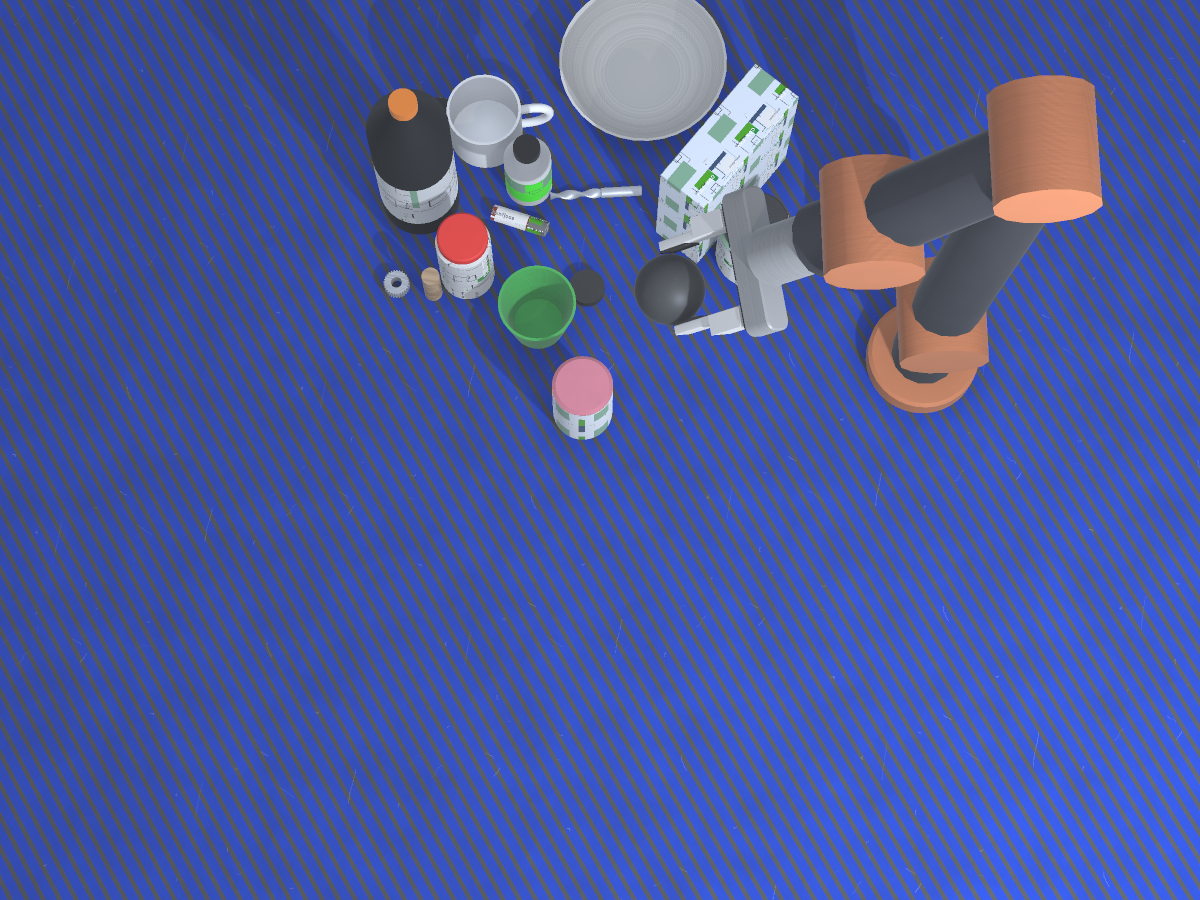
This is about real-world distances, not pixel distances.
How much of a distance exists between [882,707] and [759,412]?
355 mm

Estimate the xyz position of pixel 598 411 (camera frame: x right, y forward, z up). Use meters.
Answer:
(-0.002, 2.859, 0.041)

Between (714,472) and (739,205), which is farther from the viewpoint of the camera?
(714,472)

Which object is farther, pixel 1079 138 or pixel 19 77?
pixel 19 77

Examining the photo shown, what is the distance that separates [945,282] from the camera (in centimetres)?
262.3

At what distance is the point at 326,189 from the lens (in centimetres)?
303.6

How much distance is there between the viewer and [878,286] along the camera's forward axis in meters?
2.50

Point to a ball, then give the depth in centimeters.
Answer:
(669, 289), 265.9 centimeters

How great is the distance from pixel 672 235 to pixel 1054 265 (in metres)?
0.44

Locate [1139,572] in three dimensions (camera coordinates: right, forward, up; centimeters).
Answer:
(59.5, 294.2, -13.5)

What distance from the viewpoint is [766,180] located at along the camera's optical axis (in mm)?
3037

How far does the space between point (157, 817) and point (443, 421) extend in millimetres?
534

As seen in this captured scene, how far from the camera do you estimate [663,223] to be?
2.98 meters

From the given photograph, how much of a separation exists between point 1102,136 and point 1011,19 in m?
0.17

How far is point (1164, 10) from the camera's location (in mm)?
3089

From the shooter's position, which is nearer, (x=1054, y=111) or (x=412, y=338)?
(x=1054, y=111)

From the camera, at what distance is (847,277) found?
247.0 cm

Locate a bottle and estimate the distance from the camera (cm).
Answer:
[413,160], 279.1 cm

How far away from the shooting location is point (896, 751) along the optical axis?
289.7 centimetres
